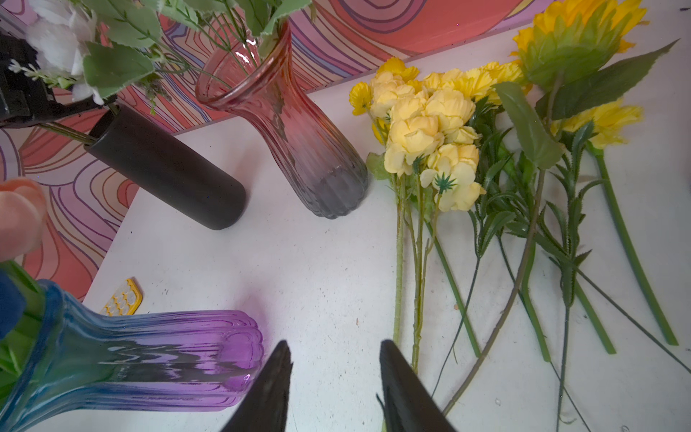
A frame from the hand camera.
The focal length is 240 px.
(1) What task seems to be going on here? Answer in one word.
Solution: Arranging
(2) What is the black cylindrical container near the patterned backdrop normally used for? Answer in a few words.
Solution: Holding flowers
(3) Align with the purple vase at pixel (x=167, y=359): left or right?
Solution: Left
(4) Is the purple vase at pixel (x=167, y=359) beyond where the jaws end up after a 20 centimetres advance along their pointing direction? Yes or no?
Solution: No
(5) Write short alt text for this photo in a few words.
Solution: Yellow flowers and vases on a white table
